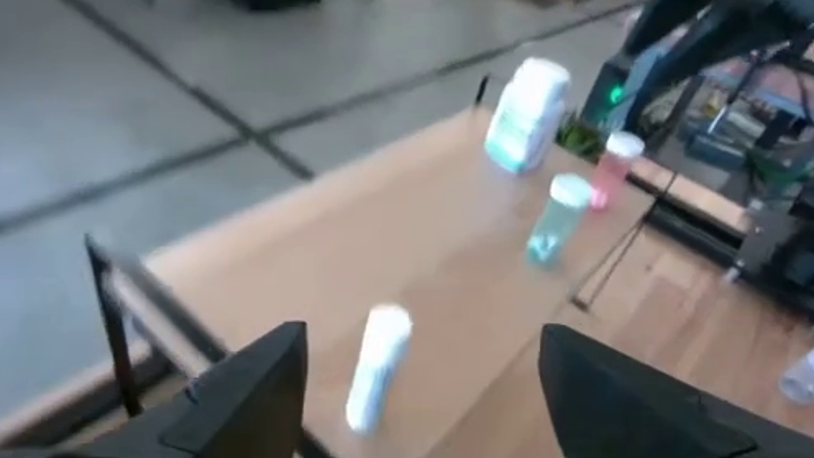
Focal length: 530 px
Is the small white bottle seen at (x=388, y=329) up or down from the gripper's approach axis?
down
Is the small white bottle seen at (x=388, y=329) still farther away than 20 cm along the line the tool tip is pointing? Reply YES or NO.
NO
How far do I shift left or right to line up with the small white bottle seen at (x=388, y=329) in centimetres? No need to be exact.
1 cm to the left
